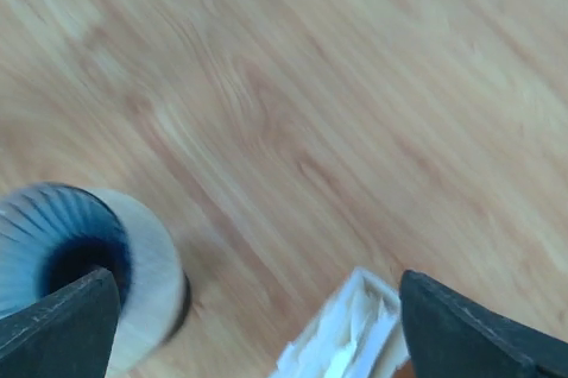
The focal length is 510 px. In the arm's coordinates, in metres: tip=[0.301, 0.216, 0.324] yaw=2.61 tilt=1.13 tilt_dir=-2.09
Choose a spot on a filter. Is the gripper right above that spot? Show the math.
Filter: pixel (56, 232)
Spot straight below the gripper: (271, 333)
Offset right in the picture ≈ -0.122 m
Offset up in the picture ≈ 0.052 m
Picture right, in the arm's axes = (cos(yaw), sin(yaw)) = (cos(2.61), sin(2.61)) = (-0.862, 0.507)
Picture up, in the arm's axes = (-sin(yaw), cos(yaw)) = (-0.507, -0.862)
Move = offset right × picture right + offset up × picture up = -0.122 × (-0.862, 0.507) + 0.052 × (-0.507, -0.862) = (0.079, -0.107) m
Goal = tip + move = (0.301, 0.216) + (0.079, -0.107) = (0.380, 0.109) m
Distance to move = √(0.079² + (-0.107)²) = 0.133 m
Lined up (within 0.02 m)? 0.133 ≥ 0.02, so no
